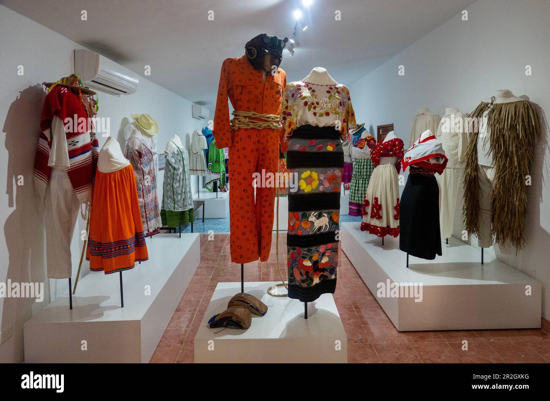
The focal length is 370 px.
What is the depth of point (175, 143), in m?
5.270
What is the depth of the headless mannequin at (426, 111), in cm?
446.5
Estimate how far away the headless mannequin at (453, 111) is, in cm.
394.5
